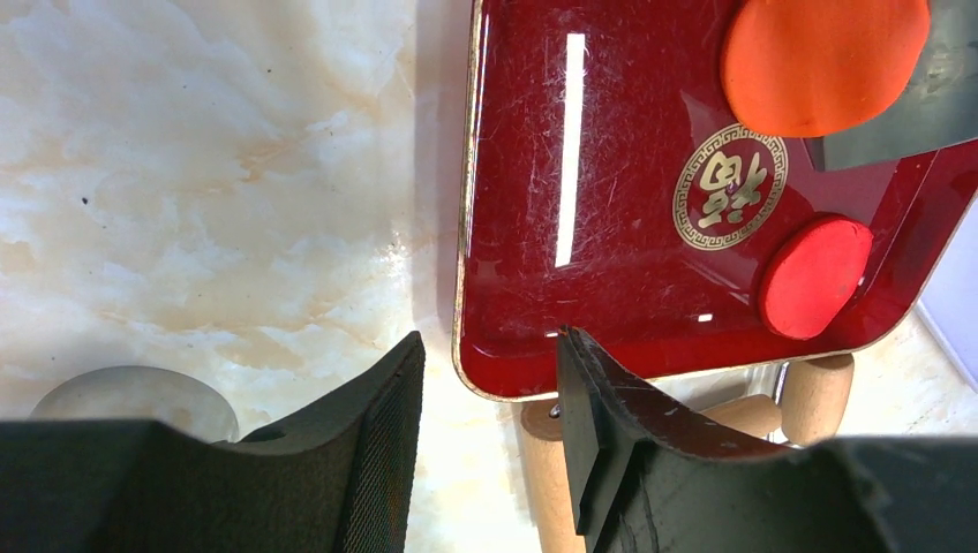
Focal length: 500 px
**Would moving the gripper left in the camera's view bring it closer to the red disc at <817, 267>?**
no

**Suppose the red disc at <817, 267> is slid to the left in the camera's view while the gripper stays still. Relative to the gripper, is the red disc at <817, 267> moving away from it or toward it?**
toward it

